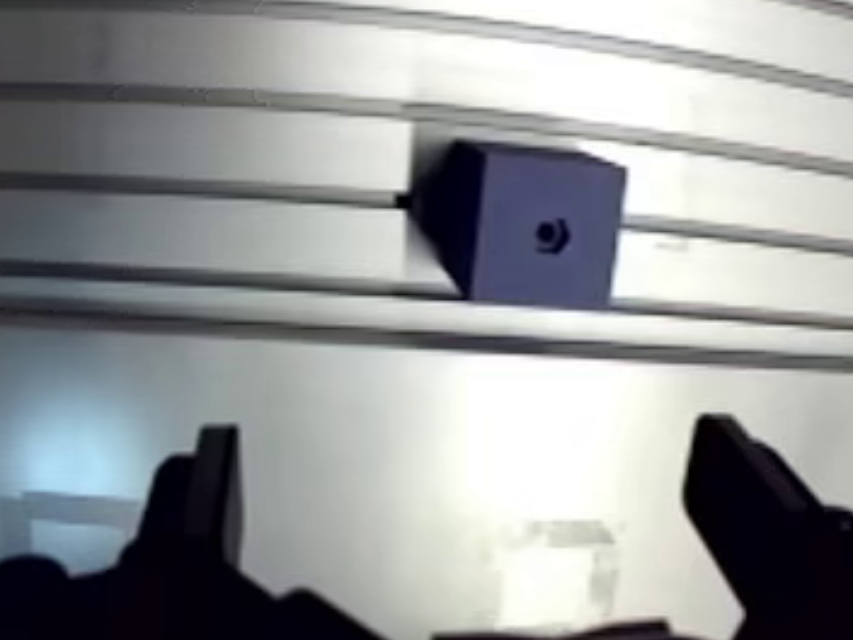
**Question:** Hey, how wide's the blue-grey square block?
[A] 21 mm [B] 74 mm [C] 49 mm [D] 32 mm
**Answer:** B

